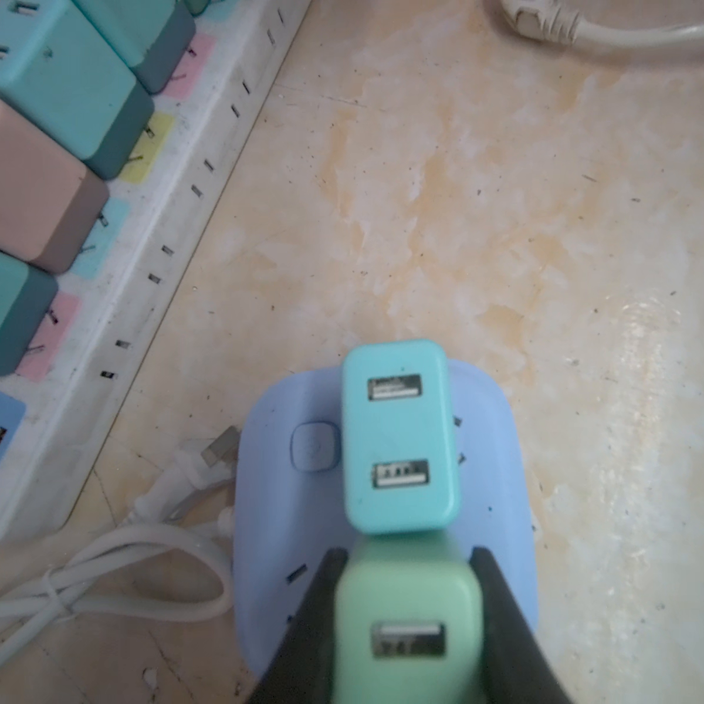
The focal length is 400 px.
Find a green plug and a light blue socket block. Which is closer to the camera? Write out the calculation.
Green plug: pixel (409, 634), depth: about 6.6 cm
Light blue socket block: pixel (61, 77), depth: about 13.9 cm
Compare the depths: 6.6 < 13.9
Closer to the camera: green plug
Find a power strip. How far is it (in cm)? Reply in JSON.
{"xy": [30, 453], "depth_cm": 14.6}
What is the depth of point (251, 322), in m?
0.182
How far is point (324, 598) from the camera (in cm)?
7.6
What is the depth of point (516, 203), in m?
0.182
